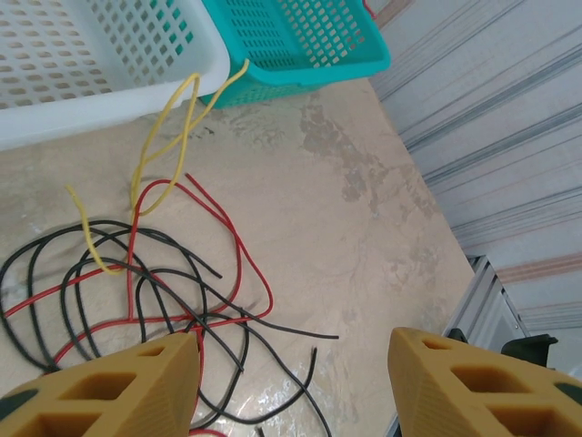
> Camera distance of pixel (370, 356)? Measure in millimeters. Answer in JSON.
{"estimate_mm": 404}
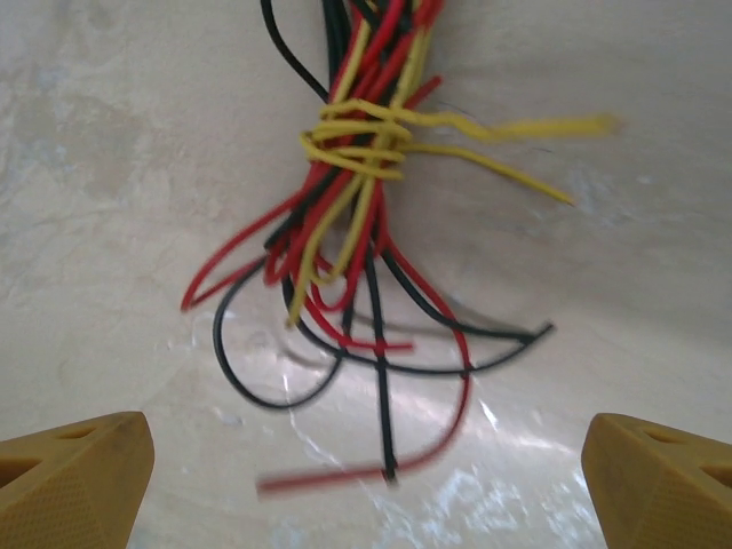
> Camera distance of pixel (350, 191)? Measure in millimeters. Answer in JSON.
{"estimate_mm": 143}
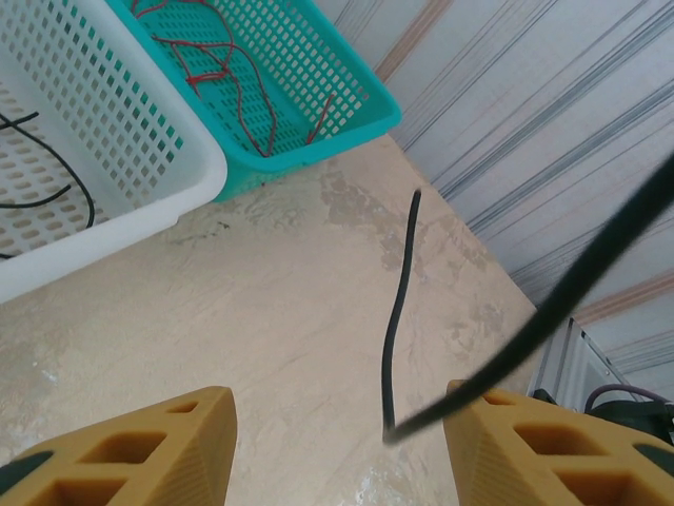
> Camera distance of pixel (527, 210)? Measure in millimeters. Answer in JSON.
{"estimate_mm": 654}
